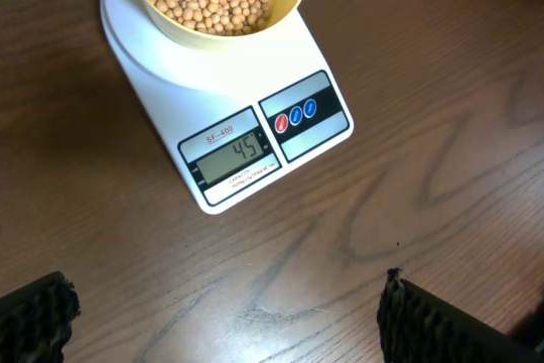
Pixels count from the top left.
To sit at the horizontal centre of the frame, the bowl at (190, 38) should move right.
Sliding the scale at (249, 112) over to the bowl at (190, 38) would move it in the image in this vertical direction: up.
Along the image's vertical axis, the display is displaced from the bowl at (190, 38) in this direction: down.
